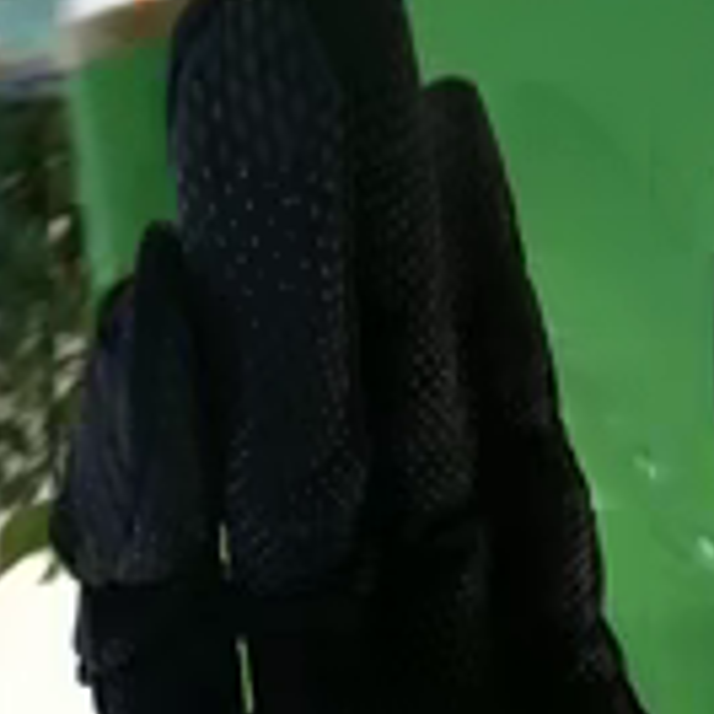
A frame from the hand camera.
[INFO] the spot at (61, 244) camera distance: 9 feet.
[INFO] the spot at (24, 222) depth estimate: 8 feet.
[INFO] the spot at (56, 603) camera depth: 9 feet.
[INFO] the spot at (40, 577) observed depth: 9 feet.
[INFO] farther of the spot at (641, 77) and the spot at (72, 340): The spot at (72, 340).
[INFO] the spot at (40, 346) depth estimate: 9 feet.
[INFO] measured distance the spot at (61, 244) to the spot at (40, 577): 3 feet.
